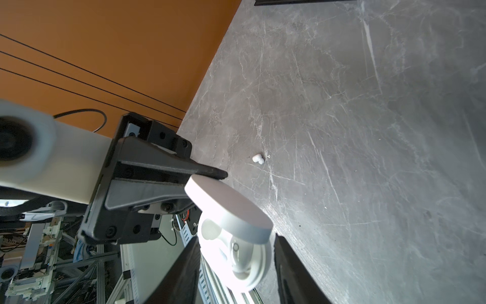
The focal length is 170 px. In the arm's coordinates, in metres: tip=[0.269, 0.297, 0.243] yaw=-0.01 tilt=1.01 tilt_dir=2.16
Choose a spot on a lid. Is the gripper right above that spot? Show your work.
Lid: pixel (223, 204)
Spot straight below the gripper: (240, 245)
Gap right in the image ≈ 0.008 m (as if seen from straight overhead; perspective puts the point's pixel left of the landing spot)
Gap up in the image ≈ 0.020 m
Image right, in the arm's axes = (cos(yaw), sin(yaw)) = (cos(-0.01), sin(-0.01)) = (1.000, -0.010)
Image up, in the arm's axes = (-sin(yaw), cos(yaw)) = (0.010, 1.000)
Move = gap right × image right + gap up × image up = 0.008 × (1.000, -0.010) + 0.020 × (0.010, 1.000) = (0.008, 0.020) m
New position = tip + move = (0.269, 0.297) + (0.008, 0.020) = (0.277, 0.317) m
Length of the move = √(0.008² + 0.020²) = 0.022 m
Lined up (within 0.02 m)? 0.022 ≥ 0.02, so no
